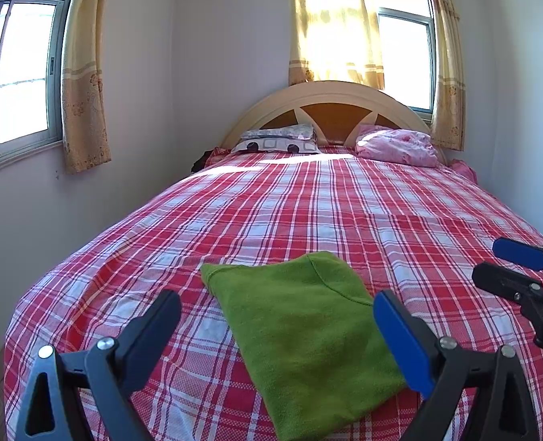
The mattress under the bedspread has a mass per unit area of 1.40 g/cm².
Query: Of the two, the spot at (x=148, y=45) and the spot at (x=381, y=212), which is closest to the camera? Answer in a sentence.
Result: The closer one is the spot at (x=381, y=212).
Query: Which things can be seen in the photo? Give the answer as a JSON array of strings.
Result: ["bed", "plaid bedspread", "green cloth", "pillows", "headboard", "curtains", "windows", "walls", "robotic grippers"]
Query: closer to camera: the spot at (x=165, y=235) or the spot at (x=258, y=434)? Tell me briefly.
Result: Closer: the spot at (x=258, y=434)
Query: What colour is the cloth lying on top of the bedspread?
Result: The cloth is green.
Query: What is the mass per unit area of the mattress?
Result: 1.40 g/cm²
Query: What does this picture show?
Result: Black and blue robotic gripper parts reach over a plaid bed with a green cloth on it, in a bedroom with two curtained windows.
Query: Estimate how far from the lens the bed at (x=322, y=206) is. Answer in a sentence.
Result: The camera is 0.710 m from the bed at (x=322, y=206).
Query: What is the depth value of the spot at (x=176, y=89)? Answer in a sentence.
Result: That's 1.915 m.
